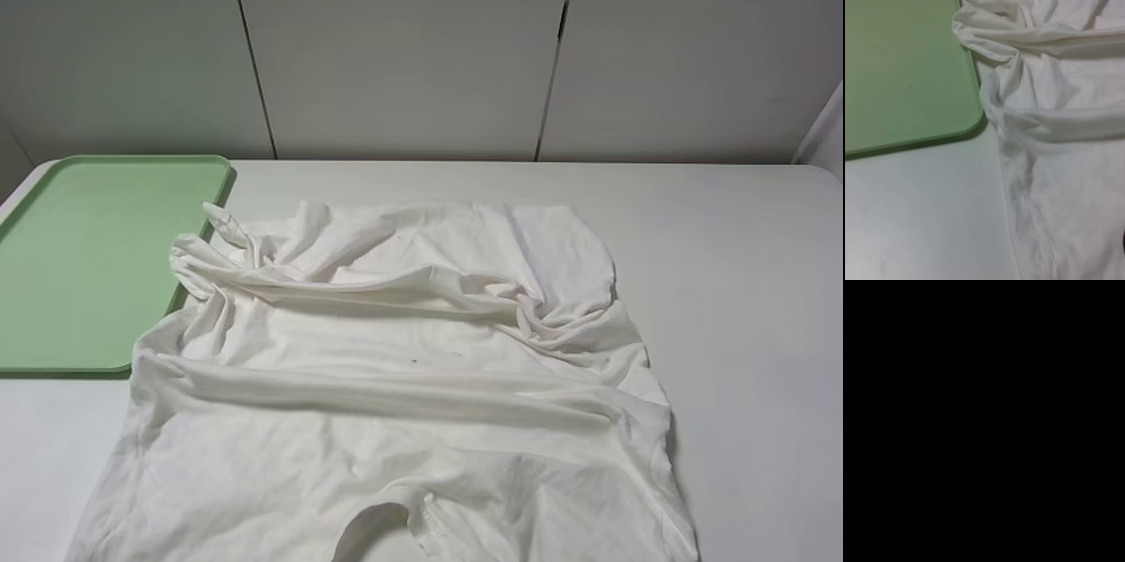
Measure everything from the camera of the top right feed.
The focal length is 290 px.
Input: How far forward, along the gripper's axis, is the tray at (872, 76) from the tips of the jaws?
(A) 0.14 m (B) 0.22 m
Output: B
Input: Does the shirt at (1070, 116) lie closer than 0.095 m to the tips of the claw?
(A) Yes (B) No
Output: B
Input: What horizontal-and-vertical displacement aligns the gripper with the tray at (872, 76)?
(A) 0.10 m to the right / 0.01 m up (B) 0.10 m to the left / 0.01 m up
Output: B
